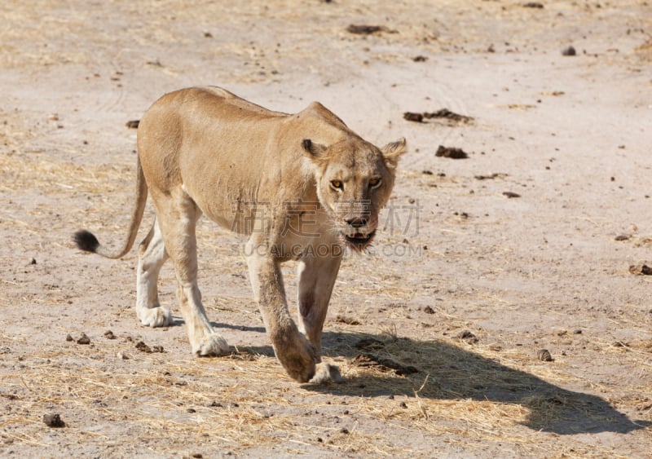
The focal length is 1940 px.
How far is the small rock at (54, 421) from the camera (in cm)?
1006.2
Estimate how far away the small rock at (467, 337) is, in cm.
1420.3
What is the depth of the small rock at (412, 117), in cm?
2795.3
